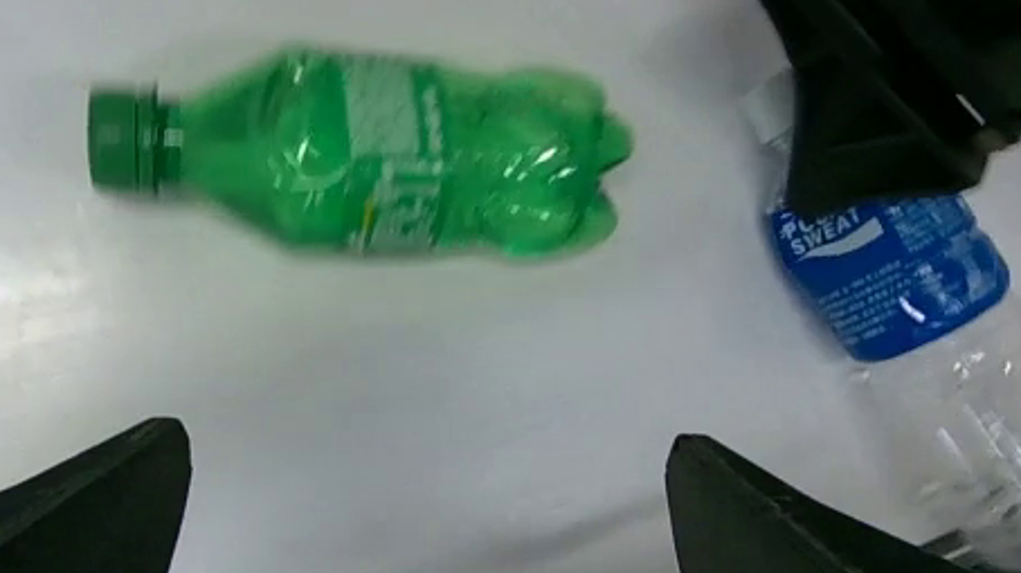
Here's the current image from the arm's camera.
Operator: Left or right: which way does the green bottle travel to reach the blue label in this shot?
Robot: right
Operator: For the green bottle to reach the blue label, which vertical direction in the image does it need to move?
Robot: down
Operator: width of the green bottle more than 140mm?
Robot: no
